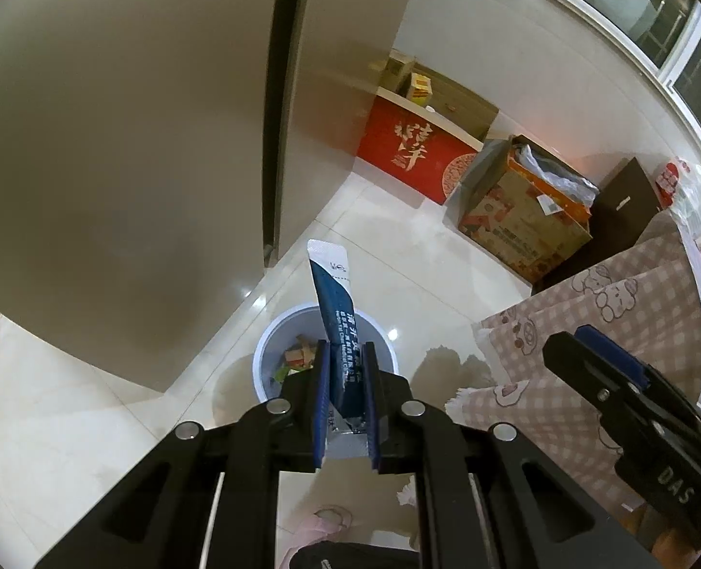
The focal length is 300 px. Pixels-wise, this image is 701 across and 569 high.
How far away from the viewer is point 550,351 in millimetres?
109

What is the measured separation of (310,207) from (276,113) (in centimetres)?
40.0

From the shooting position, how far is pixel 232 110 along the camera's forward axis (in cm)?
30.3

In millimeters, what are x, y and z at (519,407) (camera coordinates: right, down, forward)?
(196, 144, 286)

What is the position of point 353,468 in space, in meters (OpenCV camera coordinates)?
(0.008, 0.449, 0.630)

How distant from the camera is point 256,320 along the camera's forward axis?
75.4 cm

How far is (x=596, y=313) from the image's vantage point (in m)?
0.27

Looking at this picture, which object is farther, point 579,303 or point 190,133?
point 579,303

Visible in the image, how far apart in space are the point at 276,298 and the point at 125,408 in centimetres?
52.7

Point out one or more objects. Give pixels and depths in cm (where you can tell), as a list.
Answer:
- floor (102, 436)
- white bin (267, 350): 51.7 cm
- blue packet (337, 316): 13.0 cm

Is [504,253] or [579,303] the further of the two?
[504,253]

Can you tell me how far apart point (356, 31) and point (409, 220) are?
2.291 ft

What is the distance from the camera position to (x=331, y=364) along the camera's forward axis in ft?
0.39

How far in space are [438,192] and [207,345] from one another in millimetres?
937

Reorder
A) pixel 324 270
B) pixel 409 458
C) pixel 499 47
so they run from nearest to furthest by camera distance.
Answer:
pixel 409 458
pixel 324 270
pixel 499 47

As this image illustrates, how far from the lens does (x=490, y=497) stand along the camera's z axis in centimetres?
5.3

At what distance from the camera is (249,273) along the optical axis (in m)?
0.69

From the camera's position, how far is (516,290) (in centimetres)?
101.6
